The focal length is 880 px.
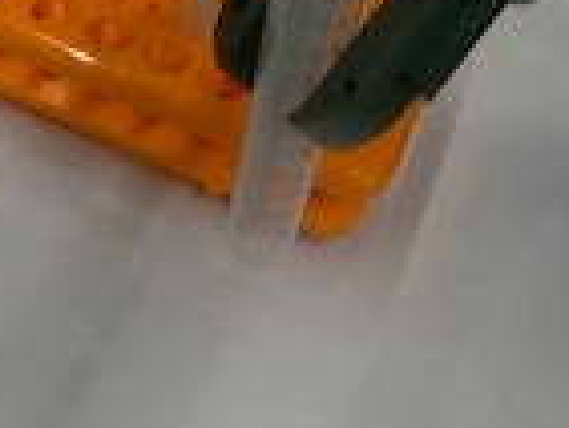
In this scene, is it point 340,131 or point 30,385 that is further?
point 30,385

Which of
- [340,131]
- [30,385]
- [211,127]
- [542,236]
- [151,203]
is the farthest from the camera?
[542,236]

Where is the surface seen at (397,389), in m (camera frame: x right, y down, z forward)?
(0.037, 0.059, 0.309)

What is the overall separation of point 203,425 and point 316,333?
0.180 feet

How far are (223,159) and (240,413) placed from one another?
0.298ft

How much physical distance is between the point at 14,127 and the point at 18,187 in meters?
0.030

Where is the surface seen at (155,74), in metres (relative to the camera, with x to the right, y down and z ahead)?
(-0.046, -0.049, 0.302)

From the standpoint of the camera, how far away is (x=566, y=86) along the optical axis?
426mm

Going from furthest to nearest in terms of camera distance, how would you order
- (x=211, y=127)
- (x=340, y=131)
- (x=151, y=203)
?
(x=151, y=203) > (x=211, y=127) > (x=340, y=131)

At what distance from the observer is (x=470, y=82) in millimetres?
412

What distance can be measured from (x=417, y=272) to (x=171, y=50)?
0.406ft

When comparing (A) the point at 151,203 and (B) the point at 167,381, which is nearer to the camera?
(B) the point at 167,381

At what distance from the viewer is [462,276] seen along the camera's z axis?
34.5 centimetres

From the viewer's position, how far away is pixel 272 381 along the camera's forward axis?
29.9 centimetres

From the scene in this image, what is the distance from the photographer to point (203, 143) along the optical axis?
1.061 ft

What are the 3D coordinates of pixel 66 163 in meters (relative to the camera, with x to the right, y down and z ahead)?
(-0.085, -0.019, 0.330)

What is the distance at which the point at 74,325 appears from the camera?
29.1 centimetres

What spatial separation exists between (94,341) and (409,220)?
0.443 ft

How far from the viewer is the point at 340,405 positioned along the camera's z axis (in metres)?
0.300

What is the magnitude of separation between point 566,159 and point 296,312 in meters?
0.152

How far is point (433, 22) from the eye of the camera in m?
0.153

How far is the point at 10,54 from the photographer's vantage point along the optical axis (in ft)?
1.007

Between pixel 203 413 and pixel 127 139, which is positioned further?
pixel 127 139
